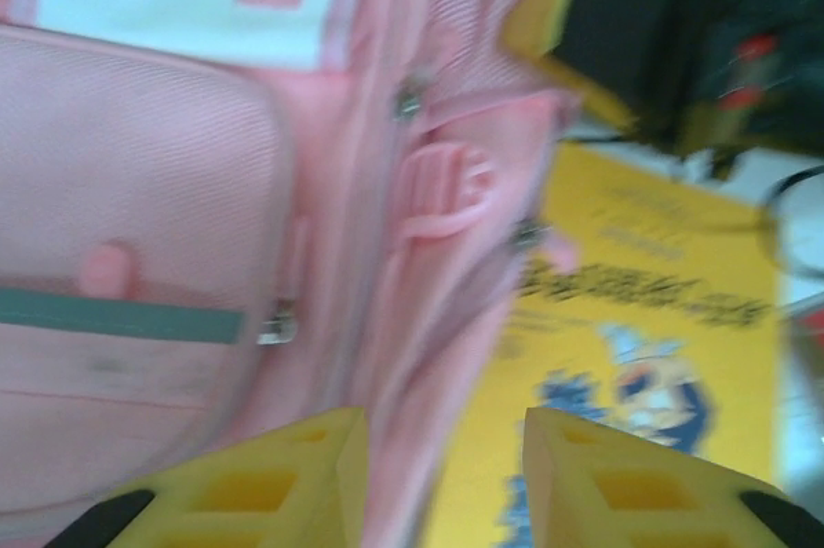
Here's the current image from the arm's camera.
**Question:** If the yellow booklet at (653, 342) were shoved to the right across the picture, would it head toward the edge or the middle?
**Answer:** The edge.

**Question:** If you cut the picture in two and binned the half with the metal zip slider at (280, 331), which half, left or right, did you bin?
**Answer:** Left.

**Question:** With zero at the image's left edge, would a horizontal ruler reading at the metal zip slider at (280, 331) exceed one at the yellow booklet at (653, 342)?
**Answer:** No.

